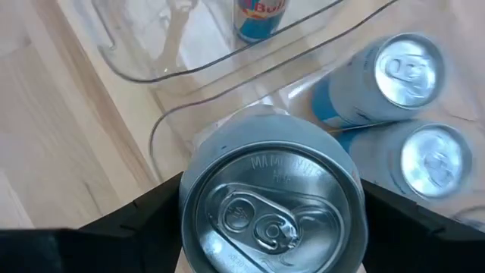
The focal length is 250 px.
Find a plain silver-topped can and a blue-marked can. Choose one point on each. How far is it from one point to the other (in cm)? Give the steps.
Plain silver-topped can: pixel (273, 212), depth ≈ 6.9 cm
Blue-marked can: pixel (411, 156), depth ≈ 17.4 cm
Gap in the image plane ≈ 11.2 cm
Depth gap = 17.4 - 6.9 = 10.5 cm
Straight-line distance = √(gap in the image plane² + depth gap²) = √(11.2² + 10.5²) = 15.4 cm
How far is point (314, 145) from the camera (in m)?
0.073
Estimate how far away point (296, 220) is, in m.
0.071
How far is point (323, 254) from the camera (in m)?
0.073
